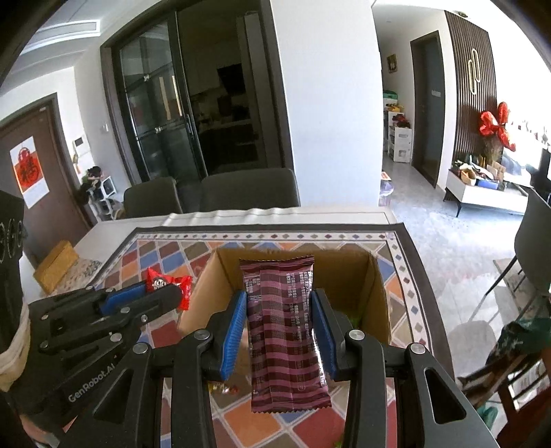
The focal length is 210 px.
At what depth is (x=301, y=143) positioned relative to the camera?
1.24m

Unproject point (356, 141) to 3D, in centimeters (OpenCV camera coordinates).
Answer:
(48.7, -60.2, 116.9)

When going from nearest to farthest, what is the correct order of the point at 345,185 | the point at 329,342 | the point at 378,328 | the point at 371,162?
the point at 329,342, the point at 378,328, the point at 371,162, the point at 345,185

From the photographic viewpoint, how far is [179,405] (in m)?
0.04

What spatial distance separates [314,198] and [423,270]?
3.734 feet

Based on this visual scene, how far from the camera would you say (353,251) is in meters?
0.27

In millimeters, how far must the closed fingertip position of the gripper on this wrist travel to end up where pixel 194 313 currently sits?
167

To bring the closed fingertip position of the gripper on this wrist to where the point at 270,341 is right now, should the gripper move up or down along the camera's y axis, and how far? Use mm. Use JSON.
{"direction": "down", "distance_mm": 19}

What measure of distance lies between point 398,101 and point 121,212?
4.36 metres

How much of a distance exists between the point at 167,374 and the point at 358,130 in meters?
1.39

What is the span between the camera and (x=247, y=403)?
248mm

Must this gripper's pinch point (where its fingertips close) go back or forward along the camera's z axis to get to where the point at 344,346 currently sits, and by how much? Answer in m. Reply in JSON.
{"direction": "back", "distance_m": 0.057}

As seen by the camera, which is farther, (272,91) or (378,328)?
(272,91)

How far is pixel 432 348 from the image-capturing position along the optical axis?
0.26 meters

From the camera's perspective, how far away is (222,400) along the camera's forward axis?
253mm

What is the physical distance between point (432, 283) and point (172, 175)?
2.27m

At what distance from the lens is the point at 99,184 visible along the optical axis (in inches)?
58.69

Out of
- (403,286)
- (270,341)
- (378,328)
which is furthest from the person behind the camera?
(403,286)

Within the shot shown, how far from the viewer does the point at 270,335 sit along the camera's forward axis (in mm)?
105

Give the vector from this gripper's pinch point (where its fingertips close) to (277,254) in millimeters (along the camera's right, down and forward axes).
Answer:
(-3, -13, 166)

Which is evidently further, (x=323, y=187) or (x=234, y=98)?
(x=234, y=98)

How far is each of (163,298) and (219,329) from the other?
0.06 m

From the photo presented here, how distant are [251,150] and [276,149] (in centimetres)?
195.3

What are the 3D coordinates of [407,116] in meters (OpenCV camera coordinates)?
(2.099, -1.958, 2.571)

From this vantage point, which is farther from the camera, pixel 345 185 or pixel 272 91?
pixel 345 185

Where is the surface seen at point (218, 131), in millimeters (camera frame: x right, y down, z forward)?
(-973, -1712, 3046)

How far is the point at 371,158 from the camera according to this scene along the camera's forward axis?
1.22m
